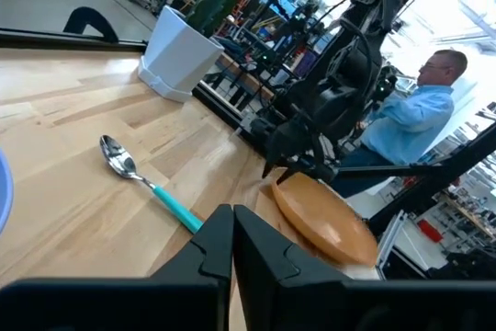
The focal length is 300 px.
Would a 11 cm forward shift leave the gripper's fingertips short of the teal-handled metal spoon located at (117,155)? Answer yes or no. Yes.
In the camera image, which side of the hand is the teal-handled metal spoon located at (117,155) on: right or left? Left.
